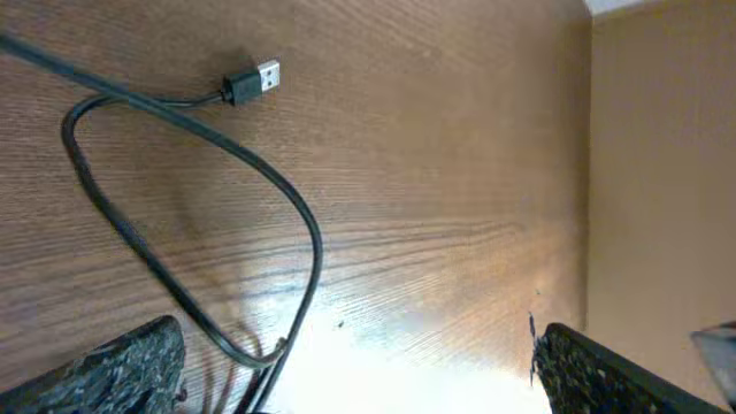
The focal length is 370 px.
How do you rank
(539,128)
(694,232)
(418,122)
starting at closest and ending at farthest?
(418,122) < (539,128) < (694,232)

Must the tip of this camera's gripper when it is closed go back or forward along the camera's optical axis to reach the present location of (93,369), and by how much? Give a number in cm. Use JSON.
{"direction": "back", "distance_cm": 3.0}

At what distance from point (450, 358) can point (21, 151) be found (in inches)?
13.34

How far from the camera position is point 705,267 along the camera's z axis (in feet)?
2.220

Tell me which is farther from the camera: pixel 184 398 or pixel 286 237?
pixel 286 237

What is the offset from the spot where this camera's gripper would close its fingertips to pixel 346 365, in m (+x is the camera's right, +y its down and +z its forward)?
(-0.014, 0.071, 0.152)

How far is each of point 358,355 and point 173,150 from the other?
0.575 feet

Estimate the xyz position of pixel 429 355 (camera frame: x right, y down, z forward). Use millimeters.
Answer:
(53, 129, 325)

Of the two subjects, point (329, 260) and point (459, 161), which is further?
point (459, 161)

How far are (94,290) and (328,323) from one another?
12.9 cm

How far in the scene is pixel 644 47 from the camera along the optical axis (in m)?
0.722

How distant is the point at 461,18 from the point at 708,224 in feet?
2.141

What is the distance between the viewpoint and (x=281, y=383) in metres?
0.208

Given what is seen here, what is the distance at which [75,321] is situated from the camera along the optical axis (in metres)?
0.138

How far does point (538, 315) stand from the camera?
54.9 cm

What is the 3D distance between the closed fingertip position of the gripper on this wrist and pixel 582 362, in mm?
49

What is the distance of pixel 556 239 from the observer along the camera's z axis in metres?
0.608

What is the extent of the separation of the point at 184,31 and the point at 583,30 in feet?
2.633

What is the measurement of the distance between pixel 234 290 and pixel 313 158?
0.087 metres

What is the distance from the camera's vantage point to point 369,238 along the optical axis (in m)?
0.262

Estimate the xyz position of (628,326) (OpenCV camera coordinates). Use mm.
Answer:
(531, 242, 757)

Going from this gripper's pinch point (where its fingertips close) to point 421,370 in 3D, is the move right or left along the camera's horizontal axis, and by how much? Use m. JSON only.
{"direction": "right", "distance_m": 0.045}

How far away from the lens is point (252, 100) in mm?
191

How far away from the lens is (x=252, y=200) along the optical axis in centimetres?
19.3

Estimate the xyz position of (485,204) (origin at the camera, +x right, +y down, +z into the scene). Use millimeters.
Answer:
(126, -4, 403)

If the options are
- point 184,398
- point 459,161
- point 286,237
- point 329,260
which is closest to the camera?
point 184,398

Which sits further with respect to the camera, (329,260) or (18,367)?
(329,260)
